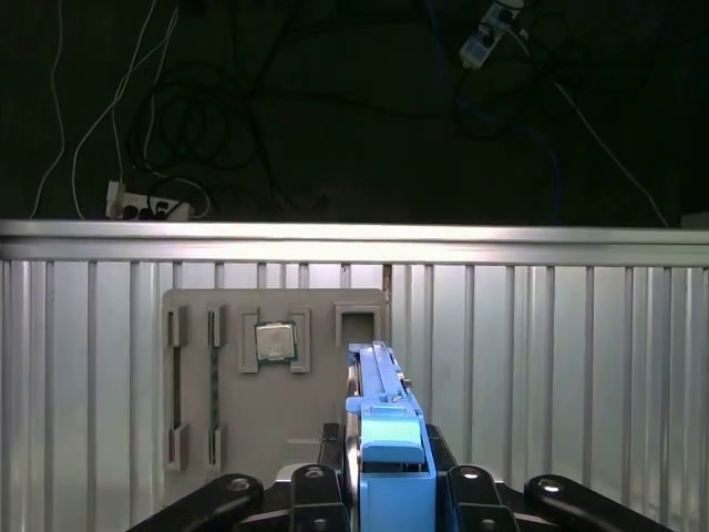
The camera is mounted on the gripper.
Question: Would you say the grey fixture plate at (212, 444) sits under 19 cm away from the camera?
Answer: no

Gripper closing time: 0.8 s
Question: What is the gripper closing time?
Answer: The gripper closing time is 0.8 s.

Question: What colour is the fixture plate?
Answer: Grey.

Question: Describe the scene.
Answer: A gripper with blue and black parts reaches over a ribbed metal surface, where a plate with raised holders holds a small square chip. Beyond the surface's edge is a dark floor with loose cables and power strips.

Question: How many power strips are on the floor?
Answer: There are two power strips on the floor.

